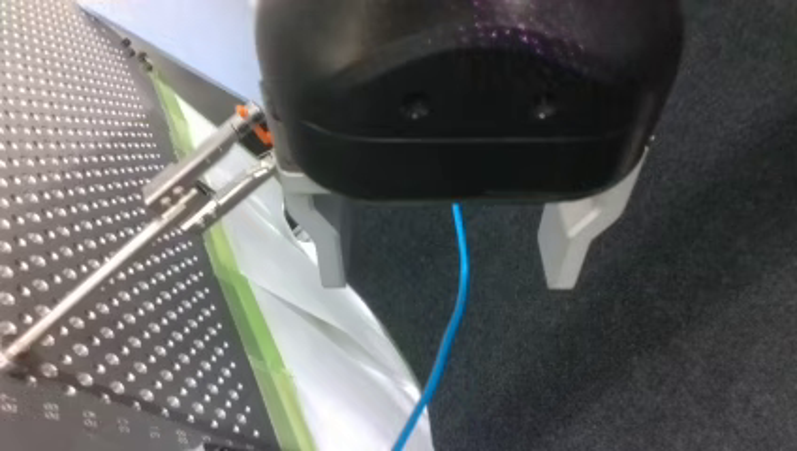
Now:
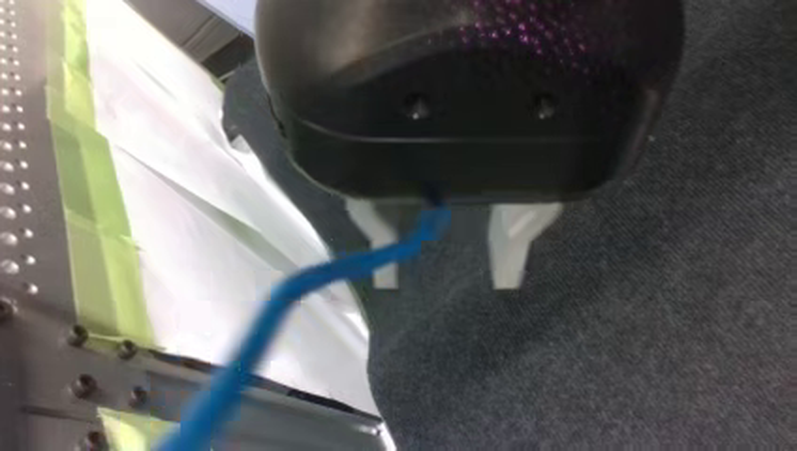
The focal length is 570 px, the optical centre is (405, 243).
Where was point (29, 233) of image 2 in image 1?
[240, 386]
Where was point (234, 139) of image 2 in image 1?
[295, 229]
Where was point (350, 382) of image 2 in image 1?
out of view
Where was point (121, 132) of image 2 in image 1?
[250, 266]
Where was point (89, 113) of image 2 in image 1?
[231, 258]
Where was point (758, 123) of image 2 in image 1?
[757, 244]
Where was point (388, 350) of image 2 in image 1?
[451, 427]
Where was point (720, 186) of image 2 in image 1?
[728, 297]
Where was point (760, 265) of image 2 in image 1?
[763, 365]
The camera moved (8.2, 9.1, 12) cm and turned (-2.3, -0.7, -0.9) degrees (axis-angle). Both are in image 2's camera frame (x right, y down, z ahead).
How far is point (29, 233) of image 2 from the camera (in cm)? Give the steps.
In image 1: (240, 386)
Lens distortion: small
With the camera's turn undone = (240, 386) rotated by (2.3, 0.7, 0.9) degrees = (247, 359)
Disparity in x = 247 − 29 = 218 px
Pixels from centre = 247 − 405 = -158 px
Depth = (focal length × move right − pixels from centre × move ahead) / disparity = (570 × 8.2 − (-158) × 12) / 218 = (4674 − (-1896)) / 218 = 6570 / 218 = 30.1 cm
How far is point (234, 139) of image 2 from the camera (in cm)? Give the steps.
In image 1: (295, 229)
Lens distortion: small
With the camera's turn undone = (295, 229) rotated by (2.3, 0.7, 0.9) degrees = (302, 204)
Disparity in x = 302 − 234 = 68 px
Pixels from centre = 302 − 405 = -103 px
Depth = (focal length × move right − pixels from centre × move ahead) / disparity = (570 × 8.2 − (-103) × 12) / 68 = (4674 − (-1236)) / 68 = 5910 / 68 = 86.9 cm
